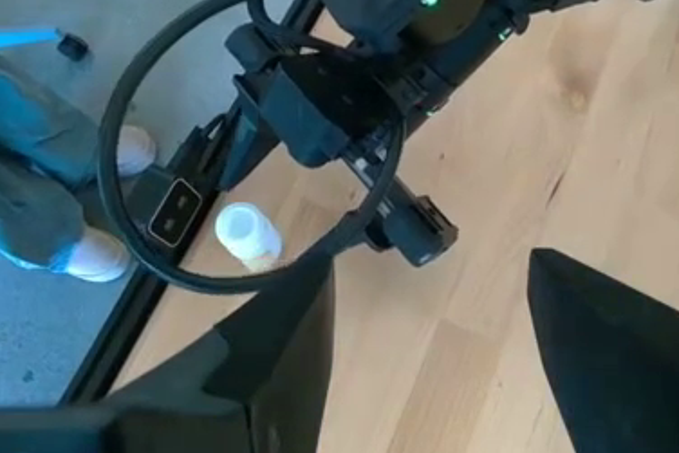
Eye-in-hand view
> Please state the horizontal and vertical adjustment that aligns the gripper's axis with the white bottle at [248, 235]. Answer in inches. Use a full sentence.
Aligning the claw with the white bottle at [248, 235] in the tool frame takes 4 inches to the left and 5 inches down.
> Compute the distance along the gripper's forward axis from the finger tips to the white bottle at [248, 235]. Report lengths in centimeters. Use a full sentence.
Along the tool axis, the white bottle at [248, 235] sits beyond the tool tip by 25 centimeters.
